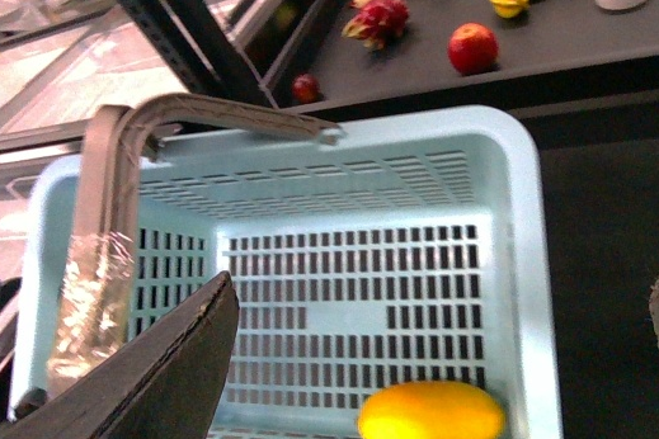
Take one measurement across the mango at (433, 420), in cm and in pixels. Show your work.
True span ≈ 12.1 cm
Edge pixels: (357, 420), (505, 420)
Span in the image = 505 − 357 = 148 px
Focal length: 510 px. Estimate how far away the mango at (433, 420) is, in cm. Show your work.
Depth = focal length × true span / span in the image = 510 × 12.1 / 148 = 41.7 cm
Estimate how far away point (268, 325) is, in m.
0.529
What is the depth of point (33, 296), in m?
0.398
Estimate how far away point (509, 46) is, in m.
1.012
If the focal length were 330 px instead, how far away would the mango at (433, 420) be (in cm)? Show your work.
Depth = focal length × true span / span in the image = 330 × 12.1 / 148 = 27.0 cm
